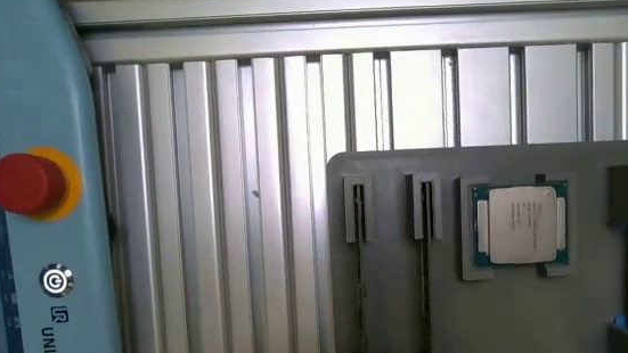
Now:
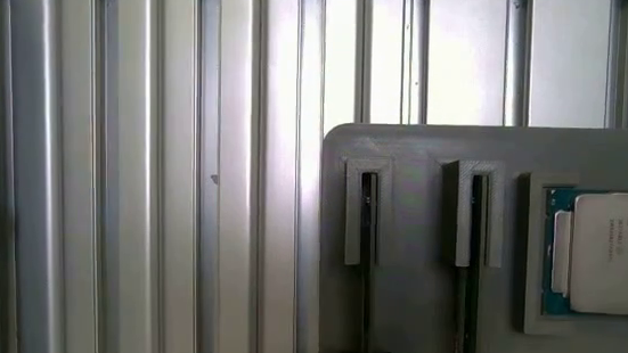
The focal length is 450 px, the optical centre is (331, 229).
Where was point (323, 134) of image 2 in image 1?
[326, 160]
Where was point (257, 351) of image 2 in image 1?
[291, 306]
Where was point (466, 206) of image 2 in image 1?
[419, 202]
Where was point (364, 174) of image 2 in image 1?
[354, 186]
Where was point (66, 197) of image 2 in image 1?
[158, 212]
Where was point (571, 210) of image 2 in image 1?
[487, 199]
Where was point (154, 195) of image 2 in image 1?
[216, 207]
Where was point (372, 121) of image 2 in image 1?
[358, 148]
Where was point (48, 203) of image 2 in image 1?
[146, 217]
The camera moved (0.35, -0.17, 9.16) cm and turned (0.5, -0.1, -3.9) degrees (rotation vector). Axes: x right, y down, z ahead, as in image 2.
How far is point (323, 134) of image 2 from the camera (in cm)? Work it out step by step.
In image 1: (326, 160)
Lens distortion: small
Corrected for the turn = (326, 160) rotated by (-0.5, 0.1, 3.9) degrees = (331, 164)
Parallax in y = 164 - 134 = 30 px
Pixels from centre = 164 - 229 = -65 px
Depth = (focal length * move down - pixels from centre * move ahead) / parallax = (450 * (-0.17) - (-65) * 9.16) / 30 = (-76.5 - (-595.4)) / 30 = 518.9 / 30 = 17.3 cm
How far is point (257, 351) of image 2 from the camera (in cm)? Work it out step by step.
In image 1: (291, 306)
Lens distortion: small
Corrected for the turn = (291, 306) rotated by (-0.5, 0.1, 3.9) degrees = (286, 307)
Parallax in y = 307 - 351 = -44 px
Pixels from centre = 307 - 229 = 78 px
Depth = (focal length * move down - pixels from centre * move ahead) / parallax = (450 * (-0.17) - 78 * 9.16) / (-44) = (-76.5 - 714.48) / (-44) = -790.98 / (-44) = 18.0 cm
